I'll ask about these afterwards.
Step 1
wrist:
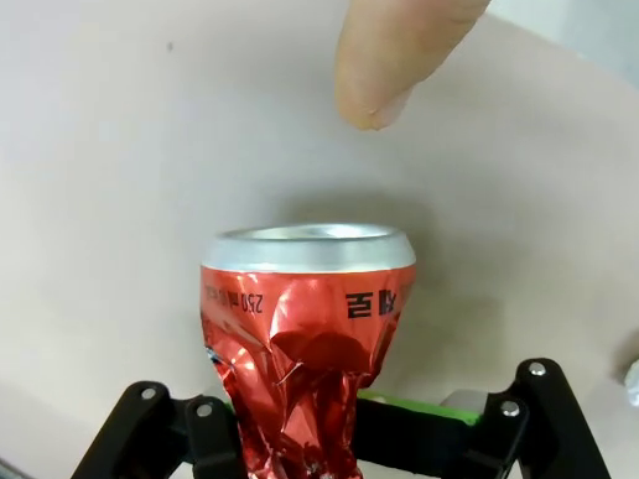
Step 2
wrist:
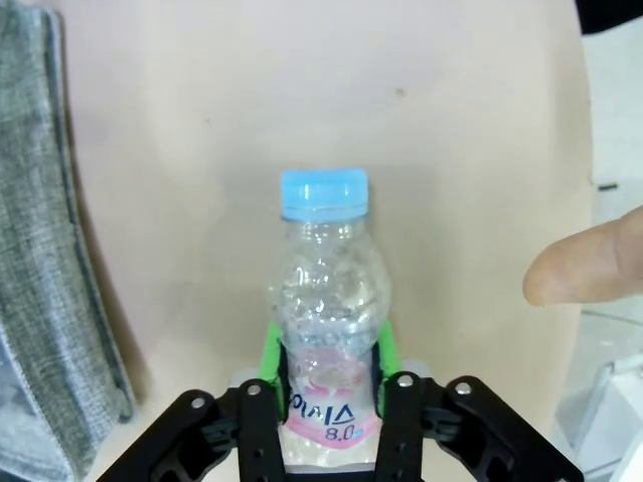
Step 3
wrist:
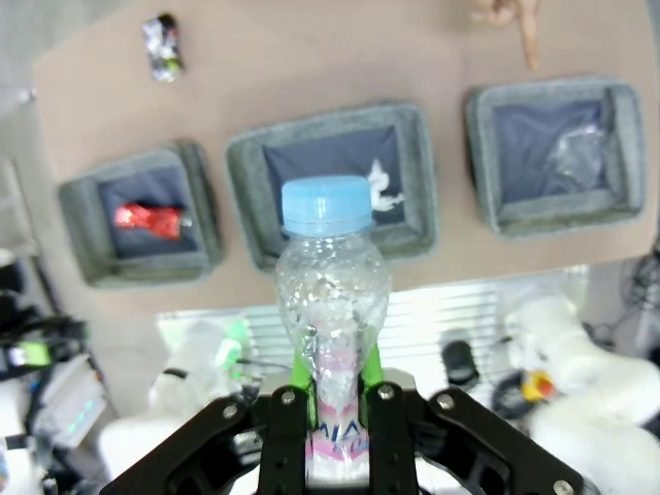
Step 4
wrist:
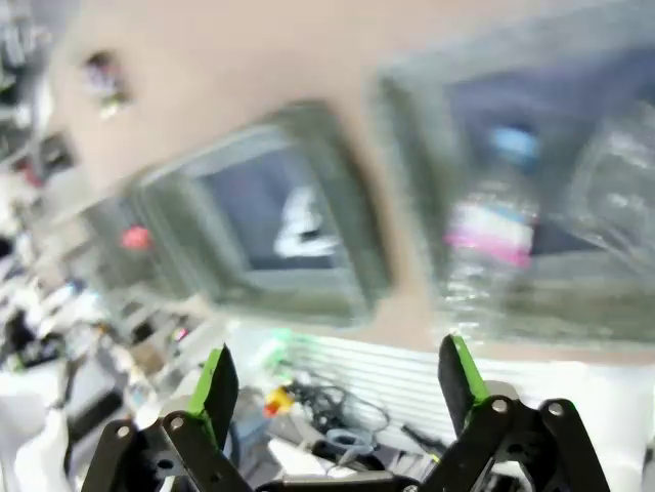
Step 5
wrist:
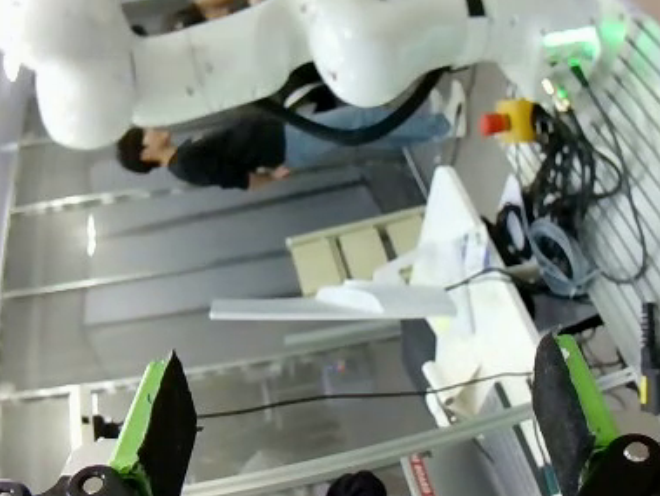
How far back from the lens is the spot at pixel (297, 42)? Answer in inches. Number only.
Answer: 29
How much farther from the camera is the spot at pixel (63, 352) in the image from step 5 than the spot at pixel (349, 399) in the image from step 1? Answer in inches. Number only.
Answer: 114
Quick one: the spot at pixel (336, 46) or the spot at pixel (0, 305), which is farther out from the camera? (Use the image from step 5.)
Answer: spot at pixel (0, 305)
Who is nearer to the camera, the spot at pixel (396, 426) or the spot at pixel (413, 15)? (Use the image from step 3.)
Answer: spot at pixel (396, 426)
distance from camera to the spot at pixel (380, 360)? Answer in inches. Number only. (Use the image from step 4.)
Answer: 29
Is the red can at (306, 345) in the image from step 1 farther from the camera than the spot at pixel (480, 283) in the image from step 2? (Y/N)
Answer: N
